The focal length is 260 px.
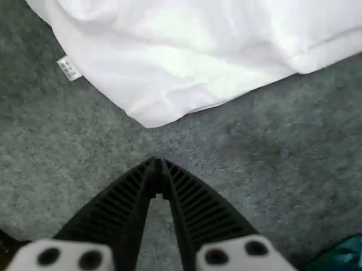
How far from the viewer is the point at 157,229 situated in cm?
24.9

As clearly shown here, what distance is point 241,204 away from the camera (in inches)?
8.98

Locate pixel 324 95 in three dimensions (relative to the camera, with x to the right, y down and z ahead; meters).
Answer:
(0.100, -0.025, 0.177)

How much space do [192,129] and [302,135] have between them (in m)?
0.083

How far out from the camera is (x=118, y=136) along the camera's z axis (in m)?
0.202

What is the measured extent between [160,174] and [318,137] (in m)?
0.133

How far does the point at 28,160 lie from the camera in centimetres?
21.6

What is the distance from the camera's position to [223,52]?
165mm

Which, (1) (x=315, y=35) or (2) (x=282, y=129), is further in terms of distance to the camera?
(2) (x=282, y=129)

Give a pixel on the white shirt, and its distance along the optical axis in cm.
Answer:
[187, 62], 16.9 cm

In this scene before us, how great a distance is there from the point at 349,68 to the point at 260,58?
59 mm

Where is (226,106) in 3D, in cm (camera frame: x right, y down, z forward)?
(3.5, -1.8, 18.4)

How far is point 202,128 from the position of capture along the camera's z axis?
0.194 metres

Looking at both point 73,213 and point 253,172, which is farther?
point 73,213

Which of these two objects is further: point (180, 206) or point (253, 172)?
point (253, 172)

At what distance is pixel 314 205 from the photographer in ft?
0.740

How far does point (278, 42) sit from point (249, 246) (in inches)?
4.93

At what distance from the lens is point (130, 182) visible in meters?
0.115
